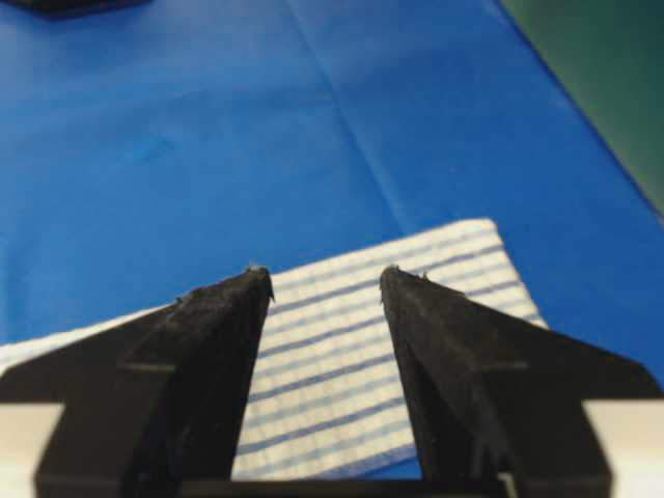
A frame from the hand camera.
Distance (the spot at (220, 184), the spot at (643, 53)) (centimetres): 35.8
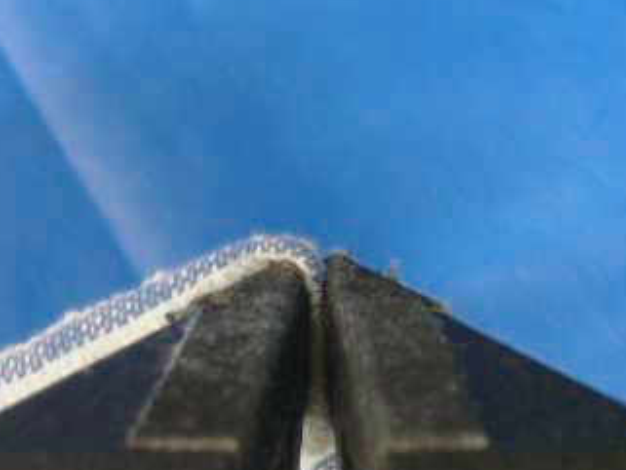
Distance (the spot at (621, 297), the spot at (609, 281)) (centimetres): 0.4
